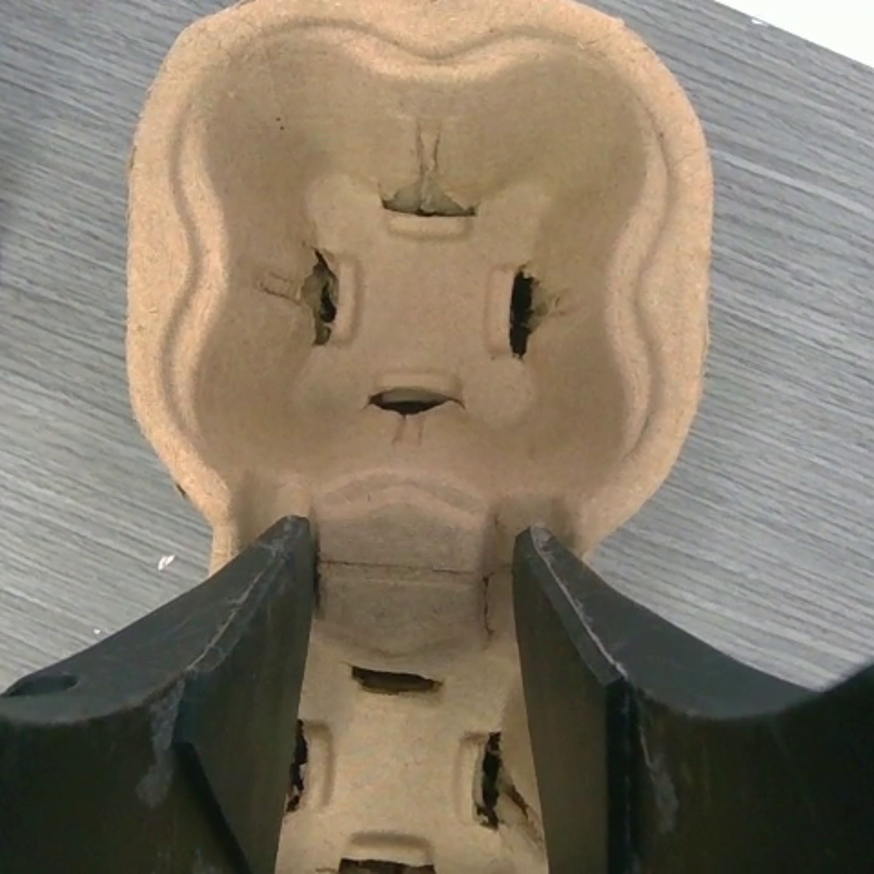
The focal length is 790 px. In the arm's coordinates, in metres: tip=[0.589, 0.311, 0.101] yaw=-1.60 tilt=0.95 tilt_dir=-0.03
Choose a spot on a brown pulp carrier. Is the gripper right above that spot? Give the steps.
Brown pulp carrier: at (419, 274)
Going straight down, the gripper lands at: (411, 542)
Offset right in the picture: about 0.001 m
Offset up in the picture: about 0.060 m
Picture right, in the arm's axes = (cos(yaw), sin(yaw)) = (cos(-1.60), sin(-1.60)) = (-0.029, -1.000)
Picture up, in the arm's axes = (-sin(yaw), cos(yaw)) = (1.000, -0.029)
Move = offset right * picture right + offset up * picture up = 0.001 * (-0.029, -1.000) + 0.060 * (1.000, -0.029) = (0.060, -0.003) m
New position = tip + move = (0.589, 0.311) + (0.060, -0.003) = (0.649, 0.308) m
Length of the move = sqrt(0.060^2 + (-0.003)^2) = 0.060 m
Lined up (within 0.02 m)? 0.060 >= 0.02, so no
